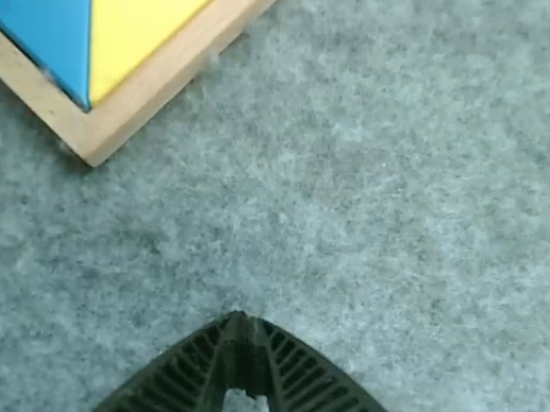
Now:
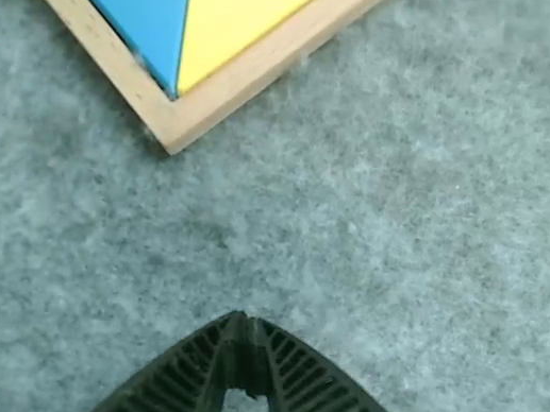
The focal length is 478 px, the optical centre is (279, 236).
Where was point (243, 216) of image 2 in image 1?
[173, 219]
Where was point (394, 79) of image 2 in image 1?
[309, 65]
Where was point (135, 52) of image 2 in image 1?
[43, 68]
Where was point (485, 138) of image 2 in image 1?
[405, 113]
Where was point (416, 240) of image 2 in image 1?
[348, 222]
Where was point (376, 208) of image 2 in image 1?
[305, 195]
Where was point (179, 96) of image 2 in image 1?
[92, 107]
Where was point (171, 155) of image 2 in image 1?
[94, 167]
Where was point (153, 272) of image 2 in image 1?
[89, 286]
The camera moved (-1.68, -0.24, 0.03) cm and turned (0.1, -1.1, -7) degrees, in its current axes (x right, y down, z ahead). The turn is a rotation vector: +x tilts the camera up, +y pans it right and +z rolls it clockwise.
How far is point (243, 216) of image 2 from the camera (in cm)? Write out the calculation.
Match in image 1: (173, 219)
Lens distortion: small
Corrected for the turn = (173, 219) rotated by (-0.1, 1.1, 7) degrees = (185, 208)
Shift in x = 185 - 243 = -58 px
Pixels from centre = 185 - 279 = -94 px
Depth = (focal length · move right - pixels from centre · move ahead) / shift = (478 · (-1.68) - (-94) · 0.03) / (-58) = (-803.04 - (-2.82)) / (-58) = -800.22 / (-58) = 13.8 cm
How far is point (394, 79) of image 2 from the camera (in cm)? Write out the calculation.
Match in image 1: (309, 65)
Lens distortion: small
Corrected for the turn = (309, 65) rotated by (-0.1, 1.1, 7) degrees = (339, 71)
Shift in x = 339 - 394 = -55 px
Pixels from centre = 339 - 279 = 60 px
Depth = (focal length · move right - pixels from centre · move ahead) / shift = (478 · (-1.68) - 60 · 0.03) / (-55) = (-803.04 - 1.8) / (-55) = -804.84 / (-55) = 14.6 cm
